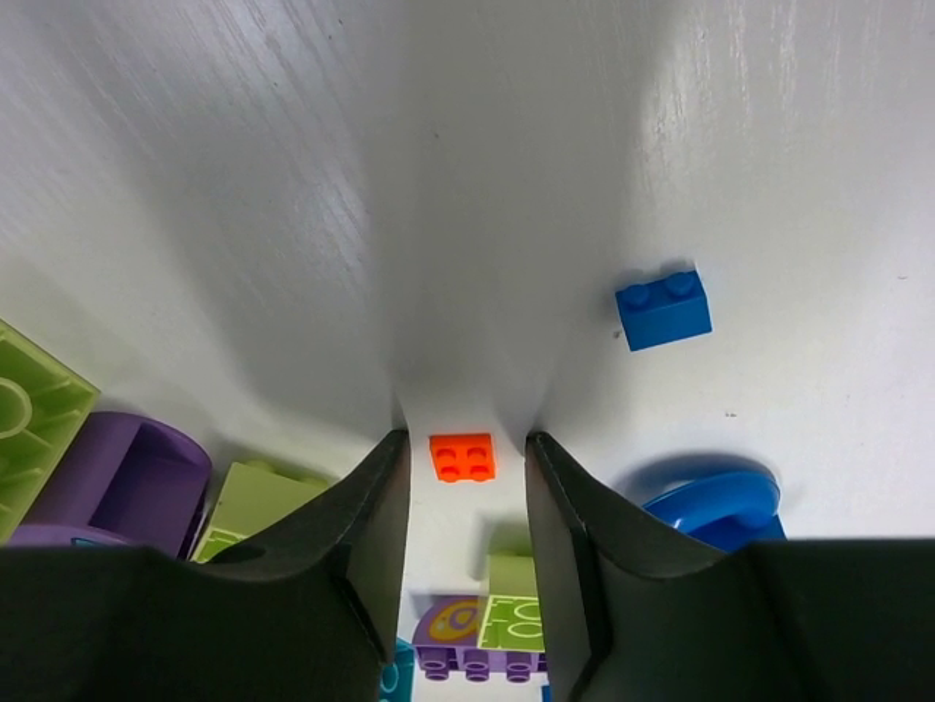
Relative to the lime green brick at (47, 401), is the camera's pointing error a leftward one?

no

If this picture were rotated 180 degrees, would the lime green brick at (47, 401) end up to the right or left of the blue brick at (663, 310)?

right

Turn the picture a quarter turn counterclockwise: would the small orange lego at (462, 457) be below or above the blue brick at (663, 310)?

below

